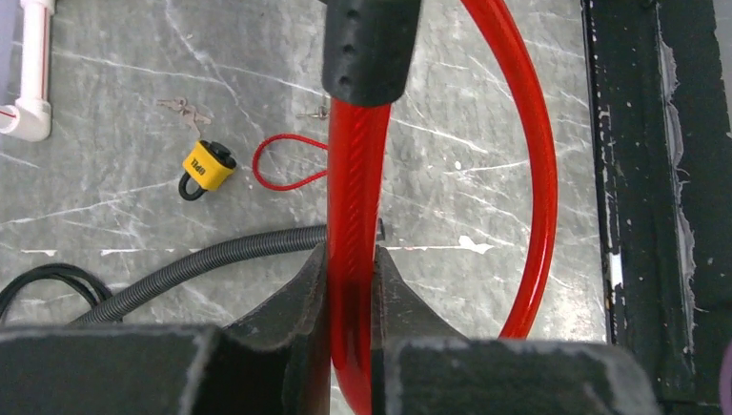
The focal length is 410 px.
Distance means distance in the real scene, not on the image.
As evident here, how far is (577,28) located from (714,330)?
32.0cm

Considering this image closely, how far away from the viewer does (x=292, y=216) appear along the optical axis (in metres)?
0.450

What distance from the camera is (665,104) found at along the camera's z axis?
0.395m

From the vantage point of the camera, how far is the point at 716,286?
1.204ft

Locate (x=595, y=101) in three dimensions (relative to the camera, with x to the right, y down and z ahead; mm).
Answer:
(234, -108, 411)

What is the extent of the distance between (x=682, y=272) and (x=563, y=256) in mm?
106

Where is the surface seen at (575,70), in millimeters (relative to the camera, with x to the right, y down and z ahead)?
(217, -142, 418)

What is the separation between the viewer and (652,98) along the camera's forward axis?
40.1 cm

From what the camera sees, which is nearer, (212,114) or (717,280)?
(717,280)

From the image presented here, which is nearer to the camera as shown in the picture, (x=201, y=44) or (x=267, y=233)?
(x=267, y=233)

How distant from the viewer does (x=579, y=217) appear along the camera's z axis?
40.0 centimetres

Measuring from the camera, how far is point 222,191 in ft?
1.534

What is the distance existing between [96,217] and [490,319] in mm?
461

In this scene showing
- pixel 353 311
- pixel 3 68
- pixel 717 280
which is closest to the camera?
pixel 353 311

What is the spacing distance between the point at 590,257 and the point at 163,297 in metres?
0.453

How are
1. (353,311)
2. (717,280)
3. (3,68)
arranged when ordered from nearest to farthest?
(353,311)
(717,280)
(3,68)

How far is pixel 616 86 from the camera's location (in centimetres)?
40.9

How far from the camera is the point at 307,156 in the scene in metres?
0.455

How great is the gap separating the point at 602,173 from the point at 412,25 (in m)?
0.395

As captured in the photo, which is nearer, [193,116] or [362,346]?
[362,346]

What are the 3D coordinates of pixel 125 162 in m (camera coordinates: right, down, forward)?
(-0.287, -0.054, 0.493)

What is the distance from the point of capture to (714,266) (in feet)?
1.211

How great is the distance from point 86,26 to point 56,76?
0.246ft
